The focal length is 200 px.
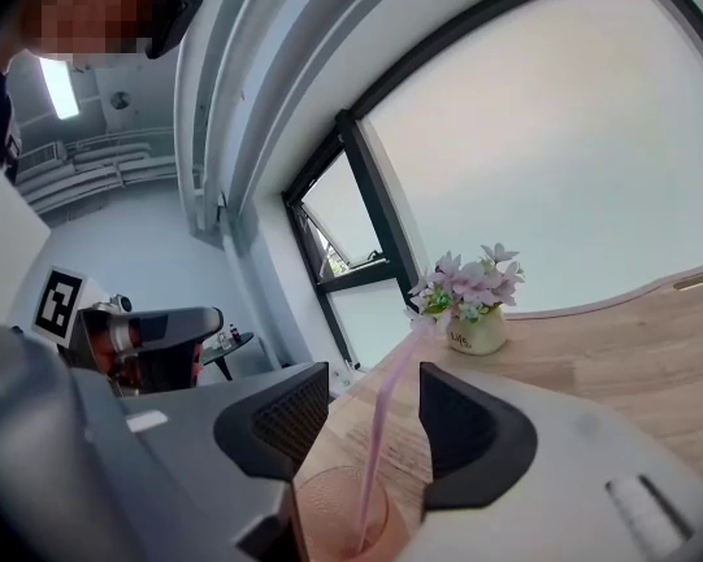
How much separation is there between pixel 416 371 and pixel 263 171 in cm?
140.1

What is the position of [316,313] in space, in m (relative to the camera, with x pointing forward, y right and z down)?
(1.610, -0.289, 0.266)

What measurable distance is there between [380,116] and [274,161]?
2.275 feet

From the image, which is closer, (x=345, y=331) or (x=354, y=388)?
(x=354, y=388)

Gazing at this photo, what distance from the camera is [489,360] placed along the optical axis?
0.28m

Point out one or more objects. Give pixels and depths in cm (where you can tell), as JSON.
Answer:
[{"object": "pale pink straw", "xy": [376, 440], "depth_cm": 23.6}, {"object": "cup", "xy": [339, 541]}]

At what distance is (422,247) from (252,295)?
1740 mm

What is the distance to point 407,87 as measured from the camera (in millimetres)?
636

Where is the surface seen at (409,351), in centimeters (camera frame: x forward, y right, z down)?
(43.9, 13.5, 16.7)

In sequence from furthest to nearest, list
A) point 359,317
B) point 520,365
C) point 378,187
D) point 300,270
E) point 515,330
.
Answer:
point 300,270, point 359,317, point 378,187, point 515,330, point 520,365

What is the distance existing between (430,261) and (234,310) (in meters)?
2.20

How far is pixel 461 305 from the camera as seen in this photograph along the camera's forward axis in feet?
0.88

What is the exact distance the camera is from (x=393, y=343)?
1.27m

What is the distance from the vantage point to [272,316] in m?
2.05

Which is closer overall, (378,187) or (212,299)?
(378,187)

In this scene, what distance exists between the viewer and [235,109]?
74.6cm

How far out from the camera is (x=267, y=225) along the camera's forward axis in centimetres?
147.5

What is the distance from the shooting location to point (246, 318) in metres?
2.21
